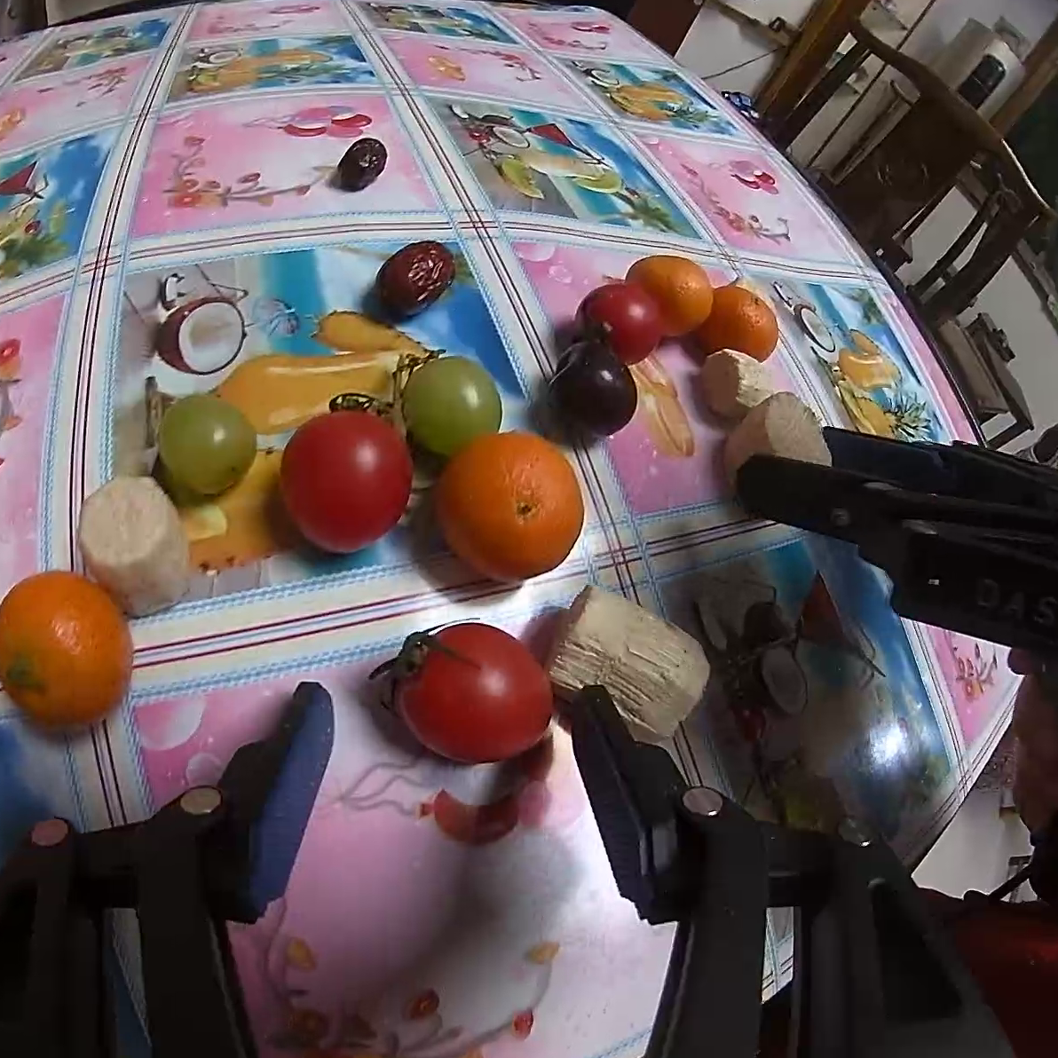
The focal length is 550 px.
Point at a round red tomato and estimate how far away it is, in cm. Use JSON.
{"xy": [470, 691], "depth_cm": 10.3}
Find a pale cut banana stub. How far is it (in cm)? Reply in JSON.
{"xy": [130, 527], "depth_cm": 9.9}
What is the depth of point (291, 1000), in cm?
9.2
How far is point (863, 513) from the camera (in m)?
0.105
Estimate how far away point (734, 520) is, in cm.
16.9
